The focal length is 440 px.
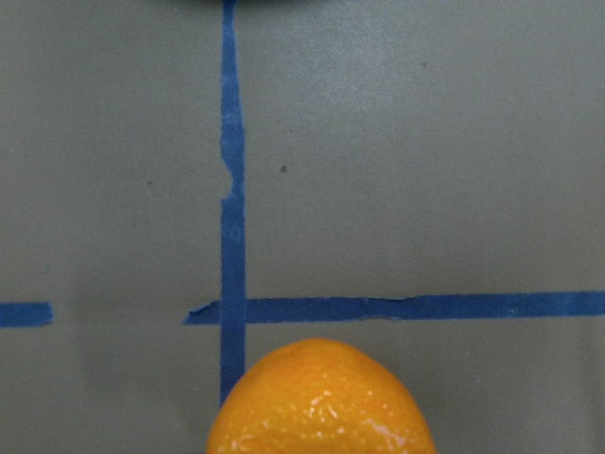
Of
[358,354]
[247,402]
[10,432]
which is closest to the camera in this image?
[247,402]

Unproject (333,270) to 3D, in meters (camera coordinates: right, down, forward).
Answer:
(0.012, 0.018, 0.178)

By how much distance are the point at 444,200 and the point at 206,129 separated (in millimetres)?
103

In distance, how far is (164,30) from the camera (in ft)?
0.612

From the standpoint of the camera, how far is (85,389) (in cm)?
17.3

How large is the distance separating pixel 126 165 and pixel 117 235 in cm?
2.9

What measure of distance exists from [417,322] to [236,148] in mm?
103

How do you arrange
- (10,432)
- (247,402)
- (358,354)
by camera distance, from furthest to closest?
(10,432), (358,354), (247,402)

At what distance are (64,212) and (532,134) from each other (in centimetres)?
19.7

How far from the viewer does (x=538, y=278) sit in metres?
0.178

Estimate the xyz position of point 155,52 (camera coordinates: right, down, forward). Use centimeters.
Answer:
(-6.3, -7.4, 18.6)

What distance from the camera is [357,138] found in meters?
0.183

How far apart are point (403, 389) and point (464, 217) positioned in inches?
2.95

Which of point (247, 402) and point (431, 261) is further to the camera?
point (431, 261)

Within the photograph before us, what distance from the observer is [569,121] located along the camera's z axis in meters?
0.184

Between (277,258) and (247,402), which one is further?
(277,258)

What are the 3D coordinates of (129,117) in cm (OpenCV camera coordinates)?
(-7.3, -4.5, 18.3)

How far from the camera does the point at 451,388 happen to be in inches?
6.85

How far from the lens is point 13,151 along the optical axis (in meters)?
0.181

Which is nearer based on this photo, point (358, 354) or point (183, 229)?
point (358, 354)

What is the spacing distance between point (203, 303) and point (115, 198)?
0.057 m

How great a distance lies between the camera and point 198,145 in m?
0.182

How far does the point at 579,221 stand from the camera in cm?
18.1
